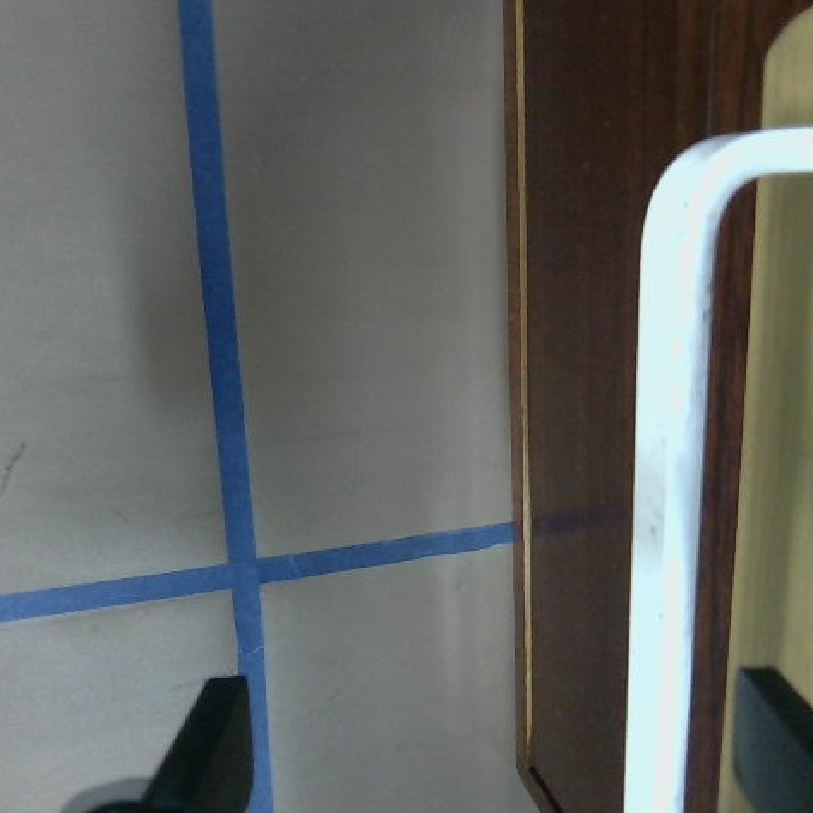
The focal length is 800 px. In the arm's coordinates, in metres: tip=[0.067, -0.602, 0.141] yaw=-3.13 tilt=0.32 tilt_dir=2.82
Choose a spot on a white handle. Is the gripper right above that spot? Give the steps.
White handle: at (692, 194)
Going straight down, the gripper lands at: (342, 479)
Error right in the image ≈ 0.032 m
Error up in the image ≈ 0.096 m
Image right, in the arm's axes = (cos(yaw), sin(yaw)) = (cos(-3.13), sin(-3.13)) = (-1.000, -0.012)
Image up, in the arm's axes = (-sin(yaw), cos(yaw)) = (0.012, -1.000)
Move = error right × image right + error up × image up = 0.032 × (-1.000, -0.012) + 0.096 × (0.012, -1.000) = (-0.031, -0.096) m
Target = tip + move = (0.067, -0.602) + (-0.031, -0.096) = (0.036, -0.698) m
Distance to move = √((-0.031)² + (-0.096)²) = 0.101 m
Lined up (within 0.02 m)? 0.101 ≥ 0.02, so no
